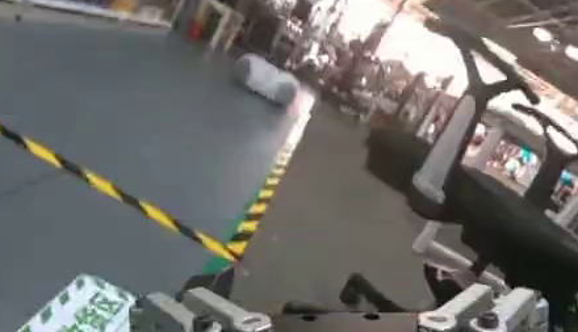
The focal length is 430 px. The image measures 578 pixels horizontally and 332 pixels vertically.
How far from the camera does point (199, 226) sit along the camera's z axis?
4.197ft

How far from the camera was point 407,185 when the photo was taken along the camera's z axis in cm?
80.9

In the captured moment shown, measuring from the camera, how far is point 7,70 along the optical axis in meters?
1.572

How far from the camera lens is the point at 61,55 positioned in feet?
6.490

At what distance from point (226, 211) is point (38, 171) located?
0.558 m

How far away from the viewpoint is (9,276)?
788 millimetres

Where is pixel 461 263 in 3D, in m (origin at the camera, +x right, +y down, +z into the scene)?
(0.883, 0.496, 2.135)

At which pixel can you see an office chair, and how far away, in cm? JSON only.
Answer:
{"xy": [505, 225], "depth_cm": 74.9}

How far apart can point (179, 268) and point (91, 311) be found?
26.8 centimetres

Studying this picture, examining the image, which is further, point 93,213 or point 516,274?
point 93,213

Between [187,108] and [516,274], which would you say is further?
[187,108]

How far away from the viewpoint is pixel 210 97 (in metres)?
2.672

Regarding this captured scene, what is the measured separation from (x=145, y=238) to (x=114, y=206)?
0.136 metres

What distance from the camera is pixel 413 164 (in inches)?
31.66

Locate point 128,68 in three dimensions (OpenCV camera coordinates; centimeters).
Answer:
(-85.2, -51.5, 231.9)

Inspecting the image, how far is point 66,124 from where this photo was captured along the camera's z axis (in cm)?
142.2

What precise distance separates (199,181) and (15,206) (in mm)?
652

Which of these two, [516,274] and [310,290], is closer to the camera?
[516,274]
